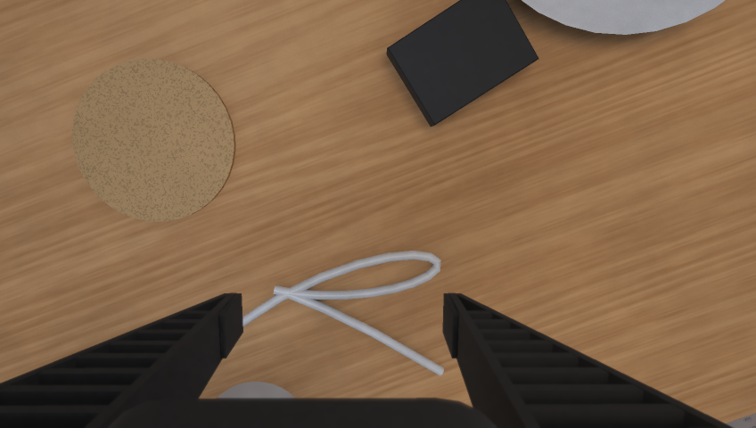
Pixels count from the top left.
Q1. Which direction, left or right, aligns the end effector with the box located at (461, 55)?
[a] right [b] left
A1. [a] right

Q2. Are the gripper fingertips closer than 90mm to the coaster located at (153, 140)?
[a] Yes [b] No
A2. [b] No

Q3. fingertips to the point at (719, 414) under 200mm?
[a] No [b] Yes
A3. [a] No

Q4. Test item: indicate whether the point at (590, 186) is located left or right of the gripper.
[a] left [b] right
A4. [b] right

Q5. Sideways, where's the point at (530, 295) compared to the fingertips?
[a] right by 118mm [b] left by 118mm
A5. [a] right by 118mm

